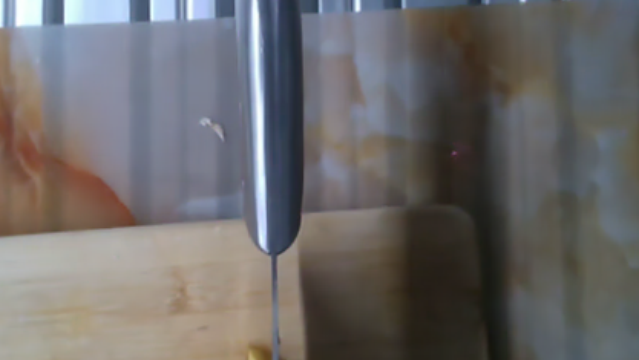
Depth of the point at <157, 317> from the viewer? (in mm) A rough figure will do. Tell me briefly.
The point at <157, 317> is at a depth of 293 mm.
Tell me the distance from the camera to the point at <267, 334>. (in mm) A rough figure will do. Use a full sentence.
The distance from the camera to the point at <267, 334> is 296 mm.
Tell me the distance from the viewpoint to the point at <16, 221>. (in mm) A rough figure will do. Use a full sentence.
Along the camera's viewing axis, the point at <16, 221> is 311 mm out.
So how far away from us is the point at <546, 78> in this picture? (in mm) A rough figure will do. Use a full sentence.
The distance from the camera to the point at <546, 78> is 336 mm.
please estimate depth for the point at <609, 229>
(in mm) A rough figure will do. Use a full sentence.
The z-distance from the camera to the point at <609, 229> is 331 mm.
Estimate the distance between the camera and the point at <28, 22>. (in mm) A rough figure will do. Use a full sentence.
From where the picture was taken, the point at <28, 22> is about 322 mm away.
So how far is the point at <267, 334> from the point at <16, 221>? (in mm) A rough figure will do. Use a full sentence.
The direct distance between the point at <267, 334> and the point at <16, 221> works out to 126 mm.
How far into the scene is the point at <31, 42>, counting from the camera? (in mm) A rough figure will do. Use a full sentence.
The camera sees the point at <31, 42> at a depth of 320 mm.
